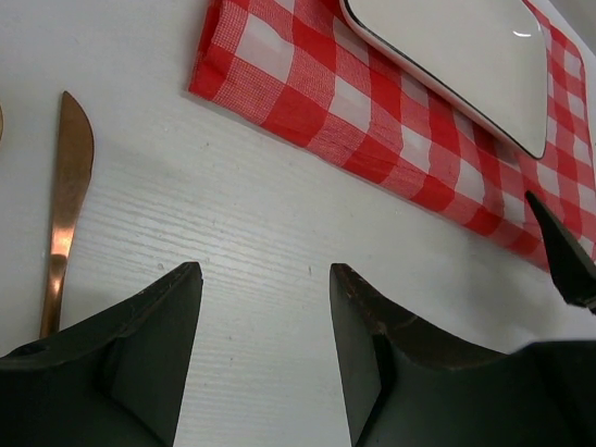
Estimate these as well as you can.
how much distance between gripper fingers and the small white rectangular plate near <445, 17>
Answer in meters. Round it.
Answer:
around 0.29 m
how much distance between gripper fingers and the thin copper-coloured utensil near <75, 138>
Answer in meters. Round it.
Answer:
around 0.11 m
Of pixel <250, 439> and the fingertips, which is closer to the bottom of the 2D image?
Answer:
pixel <250, 439>
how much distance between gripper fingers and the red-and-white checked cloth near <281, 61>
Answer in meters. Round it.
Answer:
around 0.13 m
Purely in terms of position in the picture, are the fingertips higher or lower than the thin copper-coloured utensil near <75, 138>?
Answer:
lower
